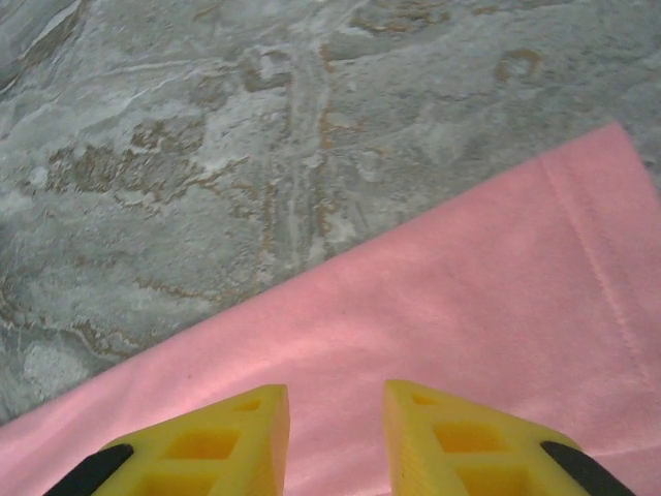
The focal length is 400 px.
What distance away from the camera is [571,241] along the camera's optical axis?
0.132 meters

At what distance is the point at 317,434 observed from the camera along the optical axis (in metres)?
0.166

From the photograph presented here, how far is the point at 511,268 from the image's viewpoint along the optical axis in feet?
0.455

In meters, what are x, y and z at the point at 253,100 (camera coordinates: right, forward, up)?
(-0.036, 0.184, 0.068)

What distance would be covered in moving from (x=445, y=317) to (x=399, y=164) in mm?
61

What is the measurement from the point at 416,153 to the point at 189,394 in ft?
0.492

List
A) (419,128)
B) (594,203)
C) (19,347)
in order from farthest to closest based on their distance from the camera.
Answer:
(19,347) → (419,128) → (594,203)

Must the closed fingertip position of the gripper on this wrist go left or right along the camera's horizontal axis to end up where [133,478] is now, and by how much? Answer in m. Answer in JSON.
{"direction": "left", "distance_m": 0.029}

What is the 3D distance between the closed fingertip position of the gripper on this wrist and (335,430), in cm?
8.0

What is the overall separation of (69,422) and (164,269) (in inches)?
4.29

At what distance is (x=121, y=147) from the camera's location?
217 millimetres

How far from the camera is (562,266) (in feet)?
0.435

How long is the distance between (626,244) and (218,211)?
0.161 m

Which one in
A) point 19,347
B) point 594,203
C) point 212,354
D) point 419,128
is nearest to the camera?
point 594,203

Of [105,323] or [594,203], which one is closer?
[594,203]

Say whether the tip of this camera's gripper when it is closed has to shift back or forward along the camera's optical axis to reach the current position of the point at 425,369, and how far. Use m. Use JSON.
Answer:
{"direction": "forward", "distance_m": 0.057}

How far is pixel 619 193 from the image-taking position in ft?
0.419

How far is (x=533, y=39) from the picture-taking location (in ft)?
0.455

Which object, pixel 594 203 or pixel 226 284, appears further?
pixel 226 284

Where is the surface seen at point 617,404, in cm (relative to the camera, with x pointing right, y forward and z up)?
(8.9, 12.5, -4.9)

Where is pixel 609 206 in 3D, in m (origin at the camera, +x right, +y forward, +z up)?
(0.089, 0.129, 0.014)

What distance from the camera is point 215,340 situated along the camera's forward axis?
0.186 m

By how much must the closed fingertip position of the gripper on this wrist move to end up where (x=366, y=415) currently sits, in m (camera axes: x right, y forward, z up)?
(0.012, 0.065, -0.030)

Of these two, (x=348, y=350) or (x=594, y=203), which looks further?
(x=348, y=350)

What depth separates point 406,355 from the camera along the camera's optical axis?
0.501 ft

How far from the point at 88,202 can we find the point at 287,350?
0.486 feet

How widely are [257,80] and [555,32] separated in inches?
4.72
